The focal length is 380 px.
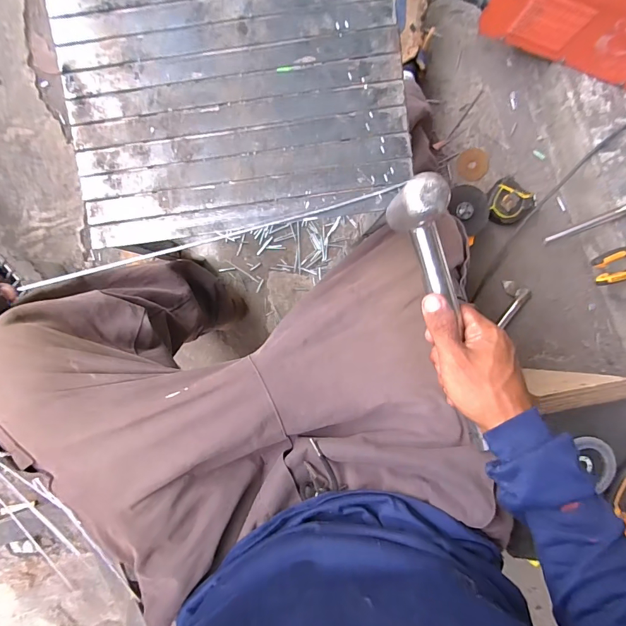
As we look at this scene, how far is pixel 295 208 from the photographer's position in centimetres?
40.3

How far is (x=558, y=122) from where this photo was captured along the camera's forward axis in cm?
74.8

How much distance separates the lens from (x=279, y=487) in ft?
1.232

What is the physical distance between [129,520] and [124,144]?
0.374 meters

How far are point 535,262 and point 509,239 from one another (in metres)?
0.076

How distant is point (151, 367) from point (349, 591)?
0.890 ft

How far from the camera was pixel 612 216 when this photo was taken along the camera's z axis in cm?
70.9

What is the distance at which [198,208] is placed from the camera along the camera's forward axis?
1.314 feet

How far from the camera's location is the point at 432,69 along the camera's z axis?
79.8cm

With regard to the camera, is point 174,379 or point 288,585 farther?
point 174,379

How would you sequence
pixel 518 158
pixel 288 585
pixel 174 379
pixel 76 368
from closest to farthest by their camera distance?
pixel 288 585 → pixel 76 368 → pixel 174 379 → pixel 518 158

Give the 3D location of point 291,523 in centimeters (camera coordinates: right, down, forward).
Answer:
(-2.2, 20.7, 35.5)

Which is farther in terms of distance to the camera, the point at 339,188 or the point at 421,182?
the point at 339,188

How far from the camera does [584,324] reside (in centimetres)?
81.8

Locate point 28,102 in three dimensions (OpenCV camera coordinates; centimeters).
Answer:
(-58.1, -42.6, 76.8)

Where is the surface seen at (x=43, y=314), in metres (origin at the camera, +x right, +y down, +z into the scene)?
(-0.270, 0.002, 0.364)

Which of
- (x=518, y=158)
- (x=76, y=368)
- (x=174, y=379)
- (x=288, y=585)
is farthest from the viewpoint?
(x=518, y=158)

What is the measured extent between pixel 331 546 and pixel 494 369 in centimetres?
21.0

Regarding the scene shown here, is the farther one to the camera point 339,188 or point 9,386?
point 339,188

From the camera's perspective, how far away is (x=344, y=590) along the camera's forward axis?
27.7 cm

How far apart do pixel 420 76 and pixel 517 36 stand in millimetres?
157

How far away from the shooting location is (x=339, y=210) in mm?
407

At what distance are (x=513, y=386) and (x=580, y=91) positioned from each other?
0.658 meters
